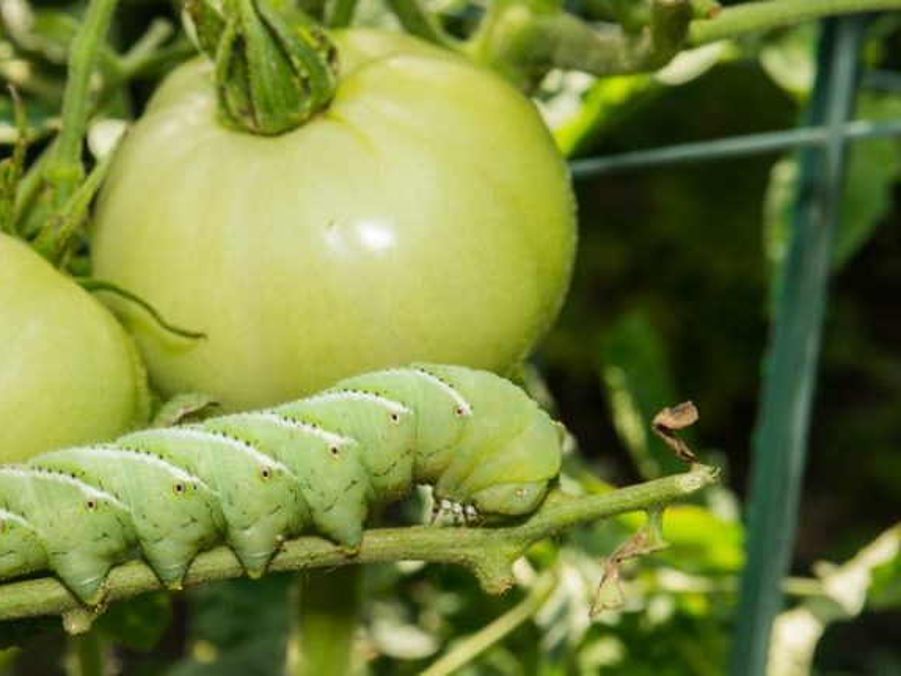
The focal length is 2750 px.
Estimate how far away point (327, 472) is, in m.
0.380
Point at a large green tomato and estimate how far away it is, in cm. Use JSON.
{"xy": [338, 228], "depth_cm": 39.2}
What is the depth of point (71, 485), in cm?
37.2
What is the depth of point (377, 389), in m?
0.382
